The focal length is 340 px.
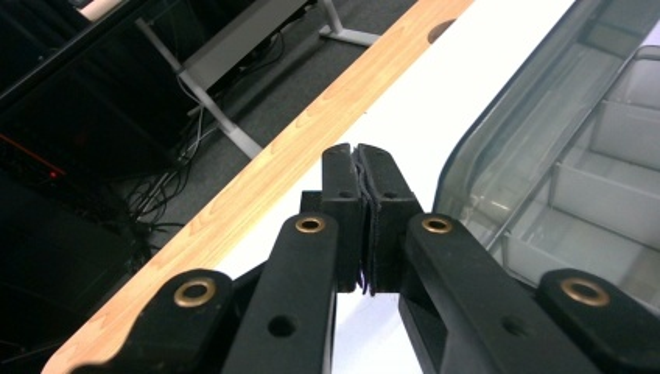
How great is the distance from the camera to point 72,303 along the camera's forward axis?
3.679ft

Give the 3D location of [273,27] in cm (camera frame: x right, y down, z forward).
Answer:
(-27.2, -76.3, 161.1)

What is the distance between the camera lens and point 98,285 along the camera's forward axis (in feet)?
3.903

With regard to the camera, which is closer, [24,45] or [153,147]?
[24,45]

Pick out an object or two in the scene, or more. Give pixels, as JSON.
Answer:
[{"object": "smoky lid", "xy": [537, 123]}]

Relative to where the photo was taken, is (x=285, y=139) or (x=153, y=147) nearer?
(x=285, y=139)

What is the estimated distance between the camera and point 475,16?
34.2 cm

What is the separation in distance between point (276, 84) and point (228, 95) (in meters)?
0.325

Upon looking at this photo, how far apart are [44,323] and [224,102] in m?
1.266

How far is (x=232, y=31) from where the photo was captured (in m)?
1.499

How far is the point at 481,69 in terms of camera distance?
295mm

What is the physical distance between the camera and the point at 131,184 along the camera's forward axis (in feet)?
5.838

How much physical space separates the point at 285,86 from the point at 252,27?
0.312m

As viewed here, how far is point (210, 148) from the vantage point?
168.8 cm

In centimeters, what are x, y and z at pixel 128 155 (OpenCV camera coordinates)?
(-85.4, -13.5, 142.3)

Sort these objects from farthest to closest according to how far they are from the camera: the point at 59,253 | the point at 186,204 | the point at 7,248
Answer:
the point at 186,204 → the point at 59,253 → the point at 7,248

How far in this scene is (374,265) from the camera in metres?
0.087

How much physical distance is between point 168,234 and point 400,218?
1.501 m
